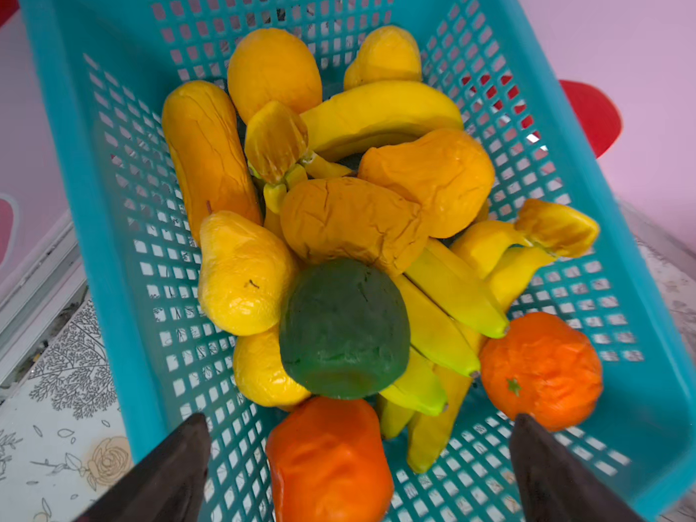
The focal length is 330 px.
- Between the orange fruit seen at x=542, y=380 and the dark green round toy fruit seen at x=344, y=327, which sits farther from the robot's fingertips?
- the orange fruit
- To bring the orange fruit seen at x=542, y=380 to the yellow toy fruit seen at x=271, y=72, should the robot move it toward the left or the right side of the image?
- left
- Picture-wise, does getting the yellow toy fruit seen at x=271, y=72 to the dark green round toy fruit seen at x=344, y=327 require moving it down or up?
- down
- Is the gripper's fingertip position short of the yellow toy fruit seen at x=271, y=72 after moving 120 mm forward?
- yes
